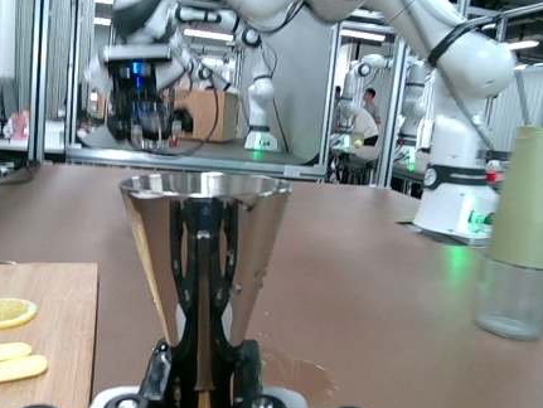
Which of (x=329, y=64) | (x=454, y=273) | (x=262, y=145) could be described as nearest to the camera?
(x=454, y=273)

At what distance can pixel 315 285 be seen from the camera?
666 mm

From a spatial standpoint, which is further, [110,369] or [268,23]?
[268,23]

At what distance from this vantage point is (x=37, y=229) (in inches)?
30.05

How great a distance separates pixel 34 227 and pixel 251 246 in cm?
75.9

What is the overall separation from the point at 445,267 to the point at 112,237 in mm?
542

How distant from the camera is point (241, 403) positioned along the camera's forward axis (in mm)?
123

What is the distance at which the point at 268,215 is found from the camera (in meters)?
0.125

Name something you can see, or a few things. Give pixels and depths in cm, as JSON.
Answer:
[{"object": "jigger", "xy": [203, 267], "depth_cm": 12.1}]

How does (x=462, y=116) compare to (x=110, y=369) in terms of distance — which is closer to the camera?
(x=110, y=369)

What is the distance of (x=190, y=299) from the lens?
125mm

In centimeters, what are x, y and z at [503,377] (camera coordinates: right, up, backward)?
(21.5, -16.1, -47.4)

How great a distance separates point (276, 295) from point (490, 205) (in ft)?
2.060

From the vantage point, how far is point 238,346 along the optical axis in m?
0.140

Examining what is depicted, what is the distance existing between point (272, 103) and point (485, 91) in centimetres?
203.7

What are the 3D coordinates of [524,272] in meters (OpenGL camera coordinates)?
(0.277, -0.075, -0.557)

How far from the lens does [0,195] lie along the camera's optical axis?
0.984 meters

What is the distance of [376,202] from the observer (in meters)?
1.430
